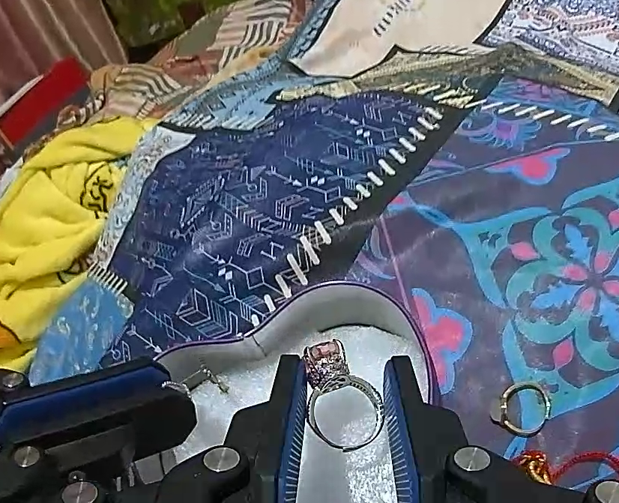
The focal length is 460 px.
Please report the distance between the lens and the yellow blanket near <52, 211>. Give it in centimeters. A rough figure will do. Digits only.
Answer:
43
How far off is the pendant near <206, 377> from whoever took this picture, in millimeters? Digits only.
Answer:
157
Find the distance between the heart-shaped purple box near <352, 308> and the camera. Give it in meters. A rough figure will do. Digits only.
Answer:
0.15
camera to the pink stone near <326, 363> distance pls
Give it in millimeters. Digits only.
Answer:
133
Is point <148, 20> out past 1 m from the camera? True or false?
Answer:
true
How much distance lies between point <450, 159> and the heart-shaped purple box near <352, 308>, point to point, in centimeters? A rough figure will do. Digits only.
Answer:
10
